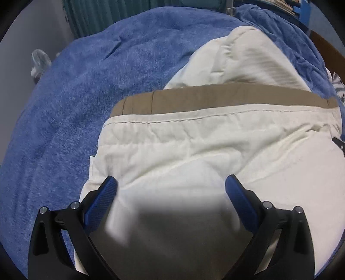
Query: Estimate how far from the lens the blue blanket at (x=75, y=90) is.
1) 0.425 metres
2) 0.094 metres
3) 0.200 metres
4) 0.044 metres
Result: 3
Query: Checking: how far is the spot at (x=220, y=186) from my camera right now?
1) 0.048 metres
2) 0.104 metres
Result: 2
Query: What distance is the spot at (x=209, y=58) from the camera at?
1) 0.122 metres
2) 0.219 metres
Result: 1
